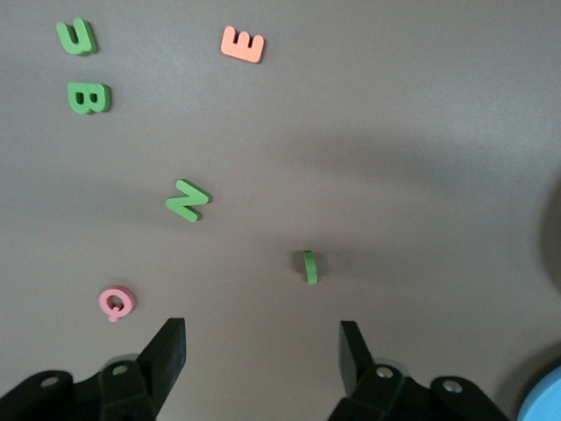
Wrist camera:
The range from the camera to the spot at pixel (209, 51) is 27 cm.
The range from the camera to the spot at pixel (419, 276) is 33 cm.
The range from the camera to the spot at pixel (9, 227) is 32 cm.
